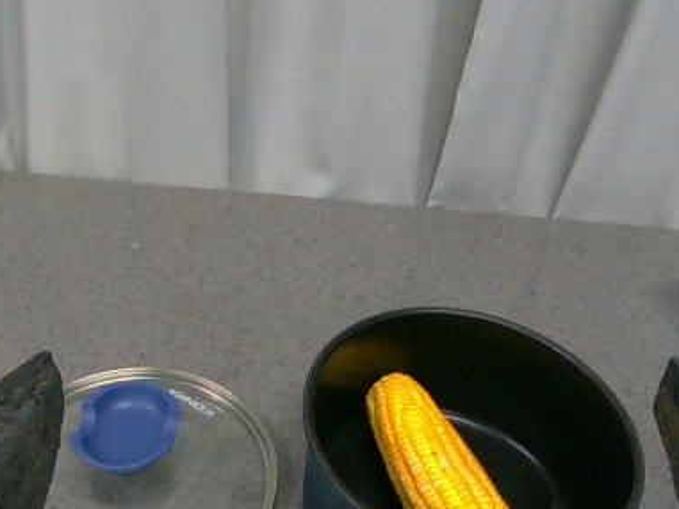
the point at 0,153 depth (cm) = 69.6
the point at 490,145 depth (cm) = 67.3
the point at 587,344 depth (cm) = 57.1
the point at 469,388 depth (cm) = 45.6
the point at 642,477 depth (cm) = 35.6
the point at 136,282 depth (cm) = 57.3
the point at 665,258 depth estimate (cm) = 68.5
